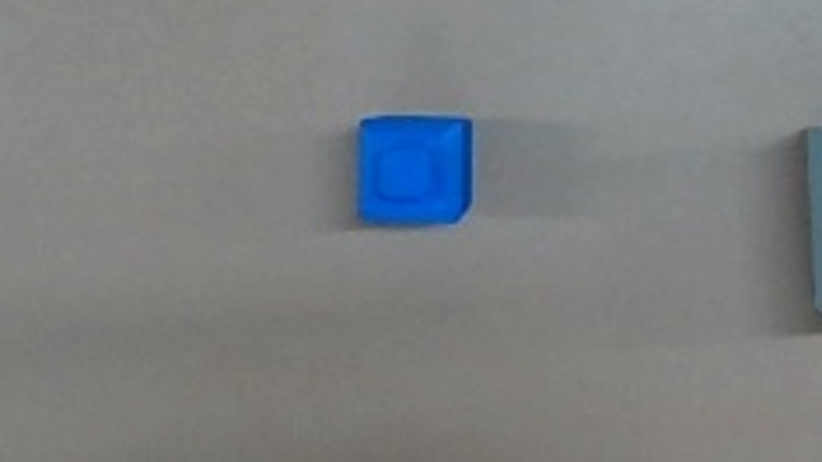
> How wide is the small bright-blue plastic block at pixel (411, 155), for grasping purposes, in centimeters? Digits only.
4.9
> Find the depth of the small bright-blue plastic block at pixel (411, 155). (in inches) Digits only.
23.4
